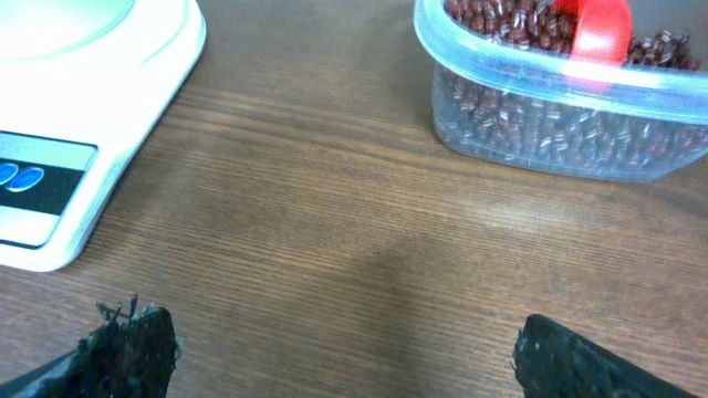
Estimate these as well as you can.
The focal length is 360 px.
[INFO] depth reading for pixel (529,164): 18.7 centimetres
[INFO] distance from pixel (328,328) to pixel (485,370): 6.5 centimetres
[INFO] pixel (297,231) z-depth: 17.6 centimetres
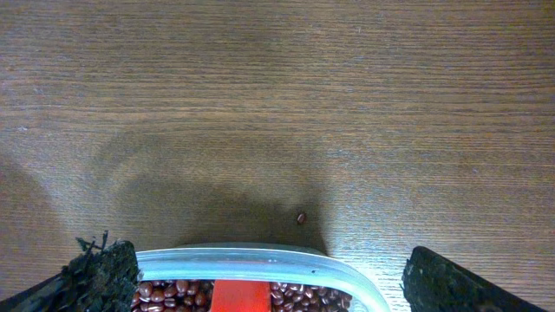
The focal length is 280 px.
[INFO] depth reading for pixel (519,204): 19.7 centimetres
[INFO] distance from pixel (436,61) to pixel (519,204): 11.8 centimetres
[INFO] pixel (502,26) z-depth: 19.0 centimetres
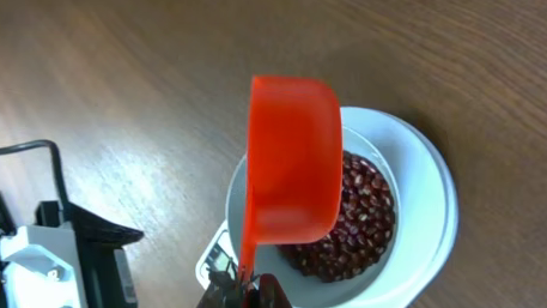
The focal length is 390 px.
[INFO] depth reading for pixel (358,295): 22.5 centimetres
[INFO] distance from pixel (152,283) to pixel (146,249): 3.7 centimetres
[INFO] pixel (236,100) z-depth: 39.9 centimetres
